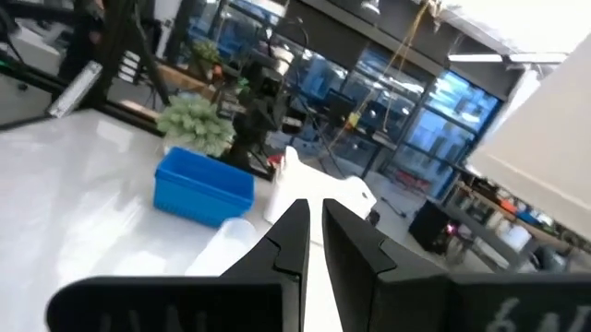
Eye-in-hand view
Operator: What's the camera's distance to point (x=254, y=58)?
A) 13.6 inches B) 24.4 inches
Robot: B) 24.4 inches
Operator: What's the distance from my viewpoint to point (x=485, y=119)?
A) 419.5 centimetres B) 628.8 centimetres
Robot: A) 419.5 centimetres
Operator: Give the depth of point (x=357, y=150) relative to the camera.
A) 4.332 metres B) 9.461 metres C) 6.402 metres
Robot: A) 4.332 metres
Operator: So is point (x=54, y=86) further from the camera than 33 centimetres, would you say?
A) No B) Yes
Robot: B) Yes
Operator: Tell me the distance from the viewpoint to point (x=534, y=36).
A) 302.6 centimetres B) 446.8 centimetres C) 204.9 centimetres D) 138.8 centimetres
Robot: A) 302.6 centimetres
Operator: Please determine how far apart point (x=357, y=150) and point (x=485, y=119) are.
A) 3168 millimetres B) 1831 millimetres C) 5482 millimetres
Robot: B) 1831 millimetres
